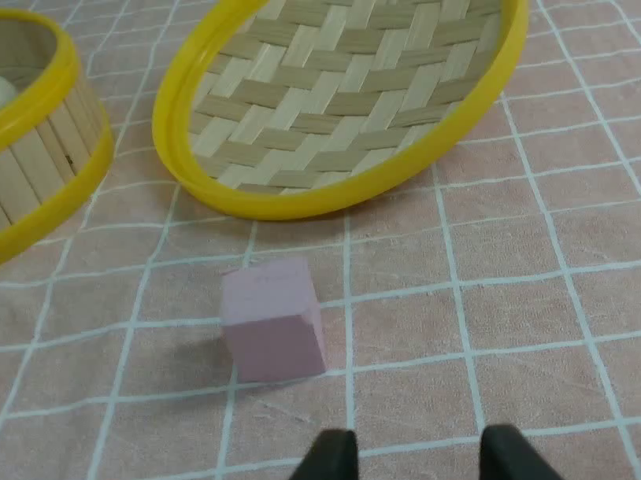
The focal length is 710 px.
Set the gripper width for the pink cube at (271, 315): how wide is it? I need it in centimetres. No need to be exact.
Roughly 4 centimetres
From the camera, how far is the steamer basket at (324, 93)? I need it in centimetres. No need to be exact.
Roughly 43 centimetres
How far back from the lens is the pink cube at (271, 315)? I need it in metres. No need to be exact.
Roughly 0.27 metres
